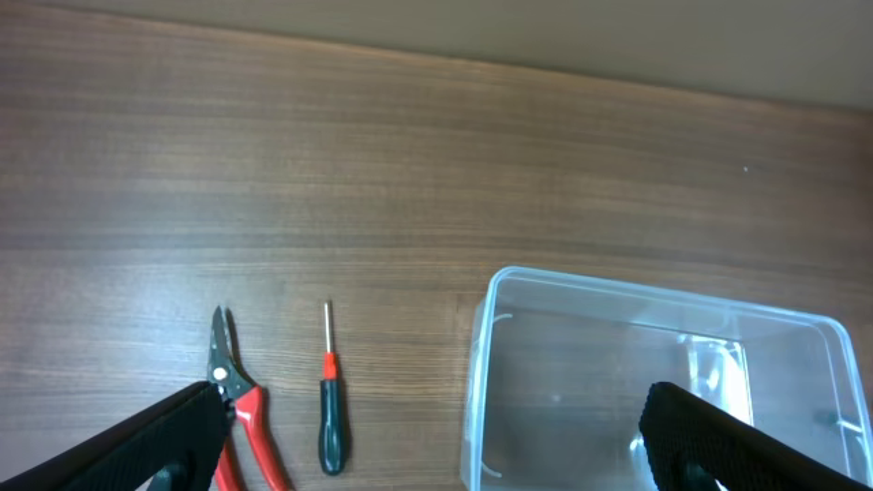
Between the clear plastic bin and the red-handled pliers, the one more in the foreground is the red-handled pliers.
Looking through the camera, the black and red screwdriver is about 36 centimeters away.
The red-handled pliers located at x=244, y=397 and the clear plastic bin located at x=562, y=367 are 29 centimeters apart.
